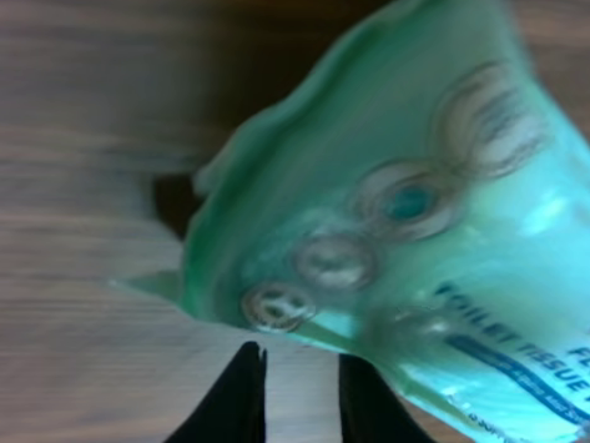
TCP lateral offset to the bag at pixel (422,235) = 2.1cm right
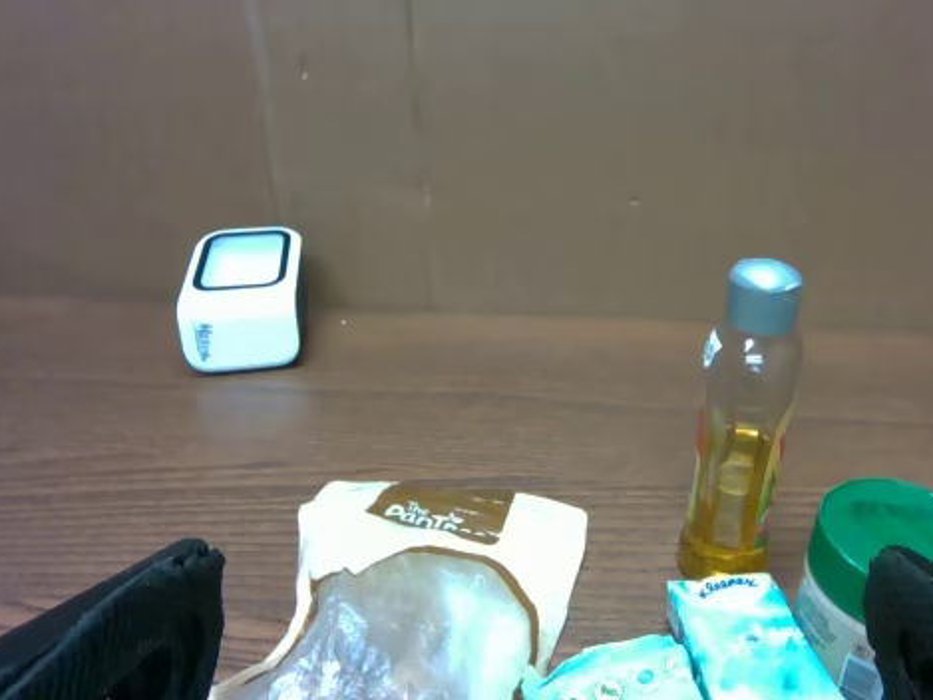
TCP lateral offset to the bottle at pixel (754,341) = 8.3cm right
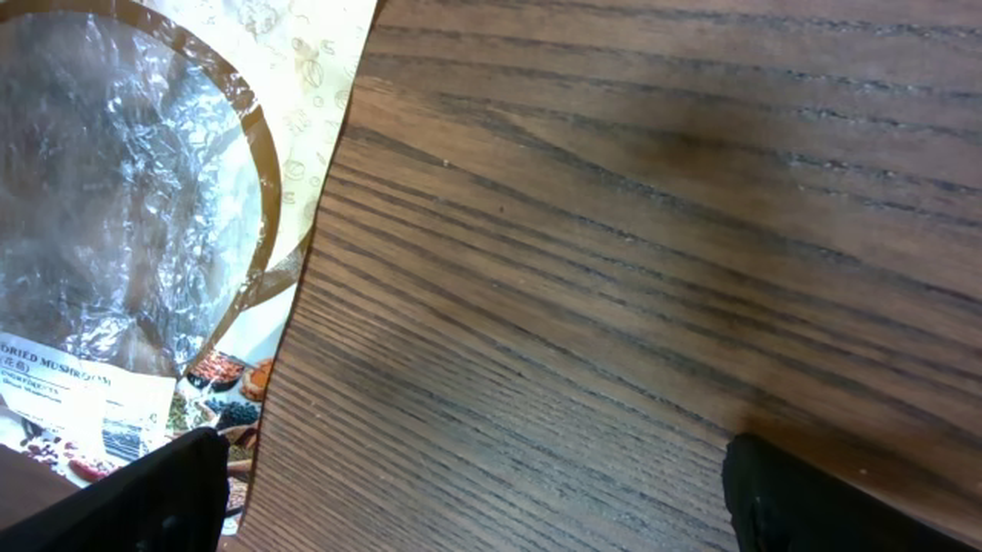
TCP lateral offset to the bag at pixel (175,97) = 7.5cm left
